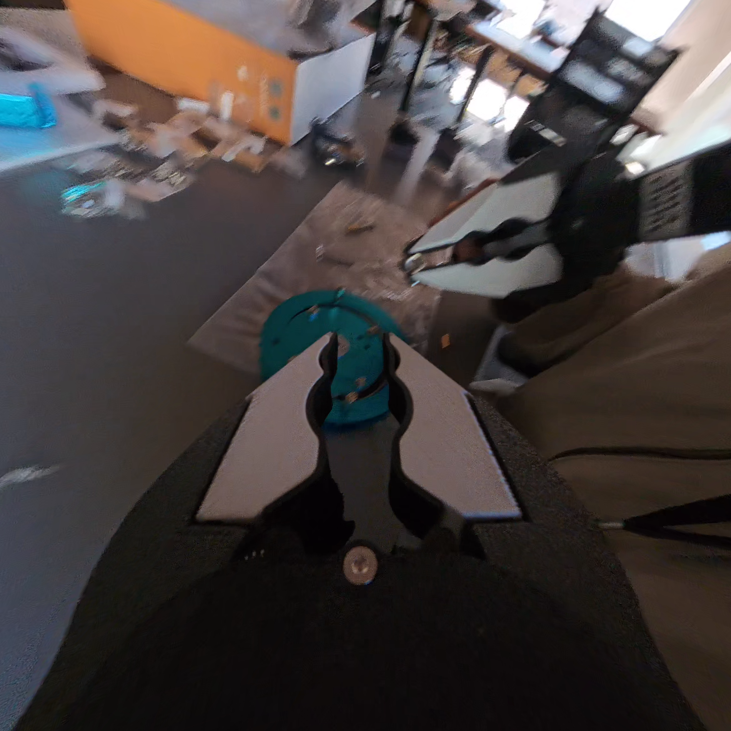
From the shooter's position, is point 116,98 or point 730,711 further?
point 116,98

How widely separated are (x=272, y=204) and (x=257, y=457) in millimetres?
350

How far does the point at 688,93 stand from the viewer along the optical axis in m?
3.63

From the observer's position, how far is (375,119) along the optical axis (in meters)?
0.56

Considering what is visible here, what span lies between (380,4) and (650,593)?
2542mm

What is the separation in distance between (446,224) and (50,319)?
0.27 meters

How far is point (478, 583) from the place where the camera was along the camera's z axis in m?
0.05

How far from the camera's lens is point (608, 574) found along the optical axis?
5.4 centimetres

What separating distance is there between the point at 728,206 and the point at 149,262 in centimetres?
37.9

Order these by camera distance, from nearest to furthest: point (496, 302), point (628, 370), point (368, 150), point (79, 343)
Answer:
point (79, 343), point (628, 370), point (496, 302), point (368, 150)

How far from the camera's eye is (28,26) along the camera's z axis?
1.292 ft

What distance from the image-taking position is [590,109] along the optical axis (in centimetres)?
162.3

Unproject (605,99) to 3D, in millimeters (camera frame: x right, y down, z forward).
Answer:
(1198, -1336, 1547)

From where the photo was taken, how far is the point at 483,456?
0.08 m

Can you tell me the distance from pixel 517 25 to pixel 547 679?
6050mm

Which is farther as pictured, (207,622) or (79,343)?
(79,343)

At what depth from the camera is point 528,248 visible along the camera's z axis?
0.20 m

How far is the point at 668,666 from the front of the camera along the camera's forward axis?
0.15m

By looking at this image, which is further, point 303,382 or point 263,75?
point 263,75

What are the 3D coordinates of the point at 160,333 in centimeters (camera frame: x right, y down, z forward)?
(-15.3, -2.4, 23.1)

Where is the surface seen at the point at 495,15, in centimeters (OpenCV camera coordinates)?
(118.1, -318.3, 280.0)

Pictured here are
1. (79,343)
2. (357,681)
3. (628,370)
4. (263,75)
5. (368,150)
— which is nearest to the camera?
(357,681)

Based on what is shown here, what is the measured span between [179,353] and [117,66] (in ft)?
1.51
